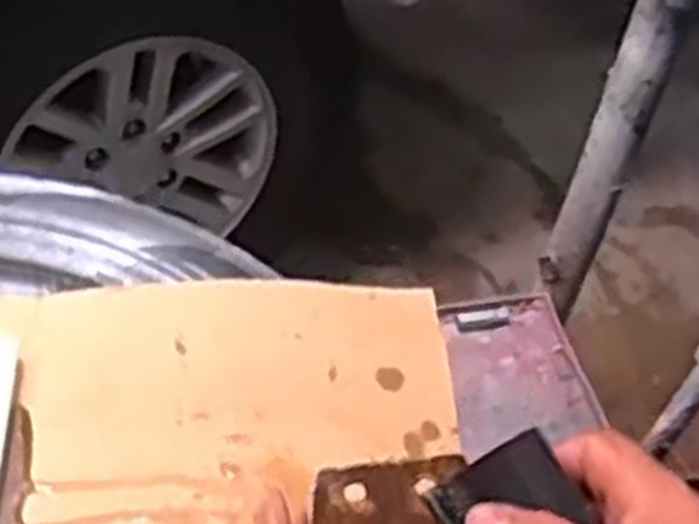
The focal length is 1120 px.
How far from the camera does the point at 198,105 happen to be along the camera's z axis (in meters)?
1.679

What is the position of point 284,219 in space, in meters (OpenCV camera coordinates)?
(-0.113, -0.070, 1.905)

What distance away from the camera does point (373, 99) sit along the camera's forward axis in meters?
2.321

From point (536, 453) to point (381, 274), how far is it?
1.627 m

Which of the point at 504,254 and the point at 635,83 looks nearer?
the point at 635,83

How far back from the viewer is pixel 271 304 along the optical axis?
0.762 metres

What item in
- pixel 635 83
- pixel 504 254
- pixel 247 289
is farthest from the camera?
pixel 504 254

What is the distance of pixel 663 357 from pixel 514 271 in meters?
0.344

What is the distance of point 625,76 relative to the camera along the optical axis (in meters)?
1.340

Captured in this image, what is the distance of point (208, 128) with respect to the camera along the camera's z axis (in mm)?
1722

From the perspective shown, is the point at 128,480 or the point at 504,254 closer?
the point at 128,480

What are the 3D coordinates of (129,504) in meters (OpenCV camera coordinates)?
(-0.133, 0.147, 0.657)

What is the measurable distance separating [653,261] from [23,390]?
1677 millimetres

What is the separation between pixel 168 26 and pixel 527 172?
113.6cm

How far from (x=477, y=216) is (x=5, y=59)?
50.71 inches

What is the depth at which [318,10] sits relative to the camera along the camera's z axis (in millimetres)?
1706

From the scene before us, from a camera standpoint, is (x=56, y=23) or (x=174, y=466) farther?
(x=56, y=23)

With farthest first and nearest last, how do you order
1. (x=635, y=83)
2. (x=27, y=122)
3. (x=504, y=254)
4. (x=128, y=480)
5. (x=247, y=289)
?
(x=504, y=254), (x=27, y=122), (x=635, y=83), (x=247, y=289), (x=128, y=480)

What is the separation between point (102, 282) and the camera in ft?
2.555

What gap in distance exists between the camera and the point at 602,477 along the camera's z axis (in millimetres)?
436

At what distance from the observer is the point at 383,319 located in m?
0.761

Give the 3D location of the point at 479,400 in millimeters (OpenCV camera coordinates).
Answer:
(114, 125, 1020)

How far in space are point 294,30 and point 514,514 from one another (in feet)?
4.391
